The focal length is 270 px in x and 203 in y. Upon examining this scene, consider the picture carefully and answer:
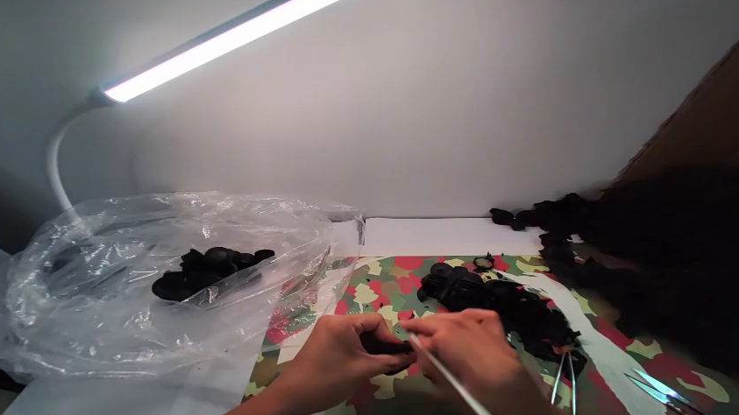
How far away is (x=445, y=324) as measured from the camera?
0.731 feet

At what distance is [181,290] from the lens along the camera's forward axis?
14.57 inches

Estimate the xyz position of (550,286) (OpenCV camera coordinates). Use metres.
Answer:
(0.265, 0.157, 0.402)

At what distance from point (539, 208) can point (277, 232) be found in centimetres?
49.4

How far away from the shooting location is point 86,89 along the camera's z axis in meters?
0.266

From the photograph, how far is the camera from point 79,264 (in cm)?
36.4

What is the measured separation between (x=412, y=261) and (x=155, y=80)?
0.437 m

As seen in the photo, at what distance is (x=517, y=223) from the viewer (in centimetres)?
54.6

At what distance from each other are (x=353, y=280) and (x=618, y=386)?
0.333 metres

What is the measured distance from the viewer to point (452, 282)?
376 mm

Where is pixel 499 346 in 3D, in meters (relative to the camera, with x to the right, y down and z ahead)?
(0.101, 0.145, 0.208)

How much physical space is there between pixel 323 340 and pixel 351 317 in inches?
1.36

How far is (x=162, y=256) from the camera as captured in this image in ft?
1.380

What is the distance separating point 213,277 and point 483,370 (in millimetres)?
376

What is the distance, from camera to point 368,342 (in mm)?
246

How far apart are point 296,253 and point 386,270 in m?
0.148

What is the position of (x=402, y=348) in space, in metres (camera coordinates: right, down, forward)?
(0.031, 0.176, 0.247)

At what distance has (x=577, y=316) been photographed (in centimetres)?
35.6
